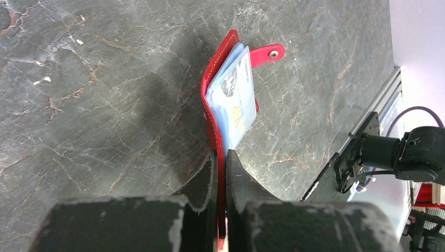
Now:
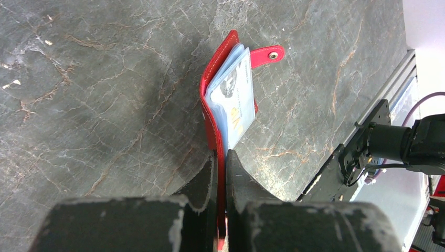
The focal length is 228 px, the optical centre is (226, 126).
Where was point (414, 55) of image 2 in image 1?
[399, 72]
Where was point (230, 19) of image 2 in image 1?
[244, 29]
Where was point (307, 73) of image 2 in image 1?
[309, 83]
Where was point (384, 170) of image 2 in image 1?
[373, 179]
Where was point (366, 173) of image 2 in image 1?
[358, 181]
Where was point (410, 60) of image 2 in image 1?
[396, 76]
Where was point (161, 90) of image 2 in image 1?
[180, 93]
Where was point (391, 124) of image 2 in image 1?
[380, 135]
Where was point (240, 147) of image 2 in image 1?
[248, 152]
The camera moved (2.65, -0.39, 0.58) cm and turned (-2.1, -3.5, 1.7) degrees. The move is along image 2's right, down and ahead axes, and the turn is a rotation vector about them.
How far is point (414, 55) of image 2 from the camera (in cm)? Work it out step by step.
Match in image 1: (399, 72)
Lens distortion: small
With the camera's turn undone = (399, 72) rotated by (2.1, 3.5, -1.7) degrees = (422, 54)
Parallax in x = 422 − 414 = 8 px, too small to triangulate
Depth by eye ≈ 56.5 cm
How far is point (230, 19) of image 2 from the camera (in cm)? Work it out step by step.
Match in image 1: (244, 29)
Lens distortion: small
With the camera's turn undone = (244, 29) rotated by (2.1, 3.5, -1.7) degrees = (255, 18)
Parallax in x = 255 − 230 = 25 px
Pixels from centre = 255 − 226 = 29 px
Depth = (focal length × move right − pixels from centre × move ahead) ÷ parallax = (228 × 2.65 − 29 × 0.58) ÷ 25 = (604.2 − 16.82) ÷ 25 = 587.38 ÷ 25 = 23.5 cm
